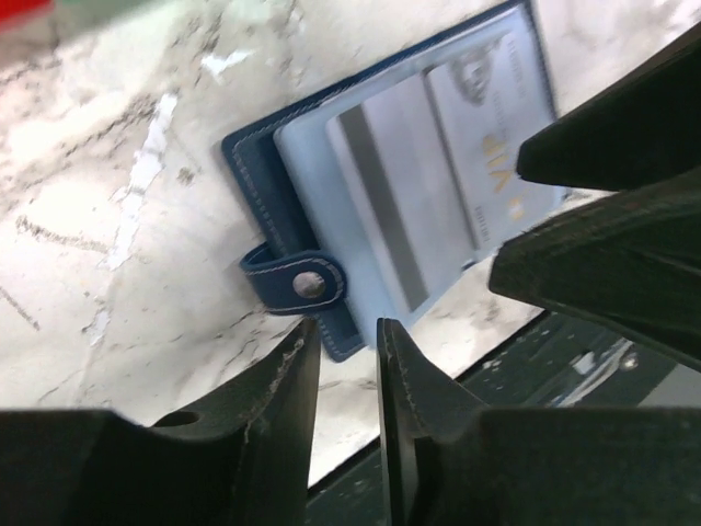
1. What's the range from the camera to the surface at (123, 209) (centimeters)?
about 16 centimeters
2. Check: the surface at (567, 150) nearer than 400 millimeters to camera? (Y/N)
Y
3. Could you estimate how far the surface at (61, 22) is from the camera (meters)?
about 0.14 meters
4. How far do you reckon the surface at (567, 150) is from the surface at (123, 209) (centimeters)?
about 15 centimeters
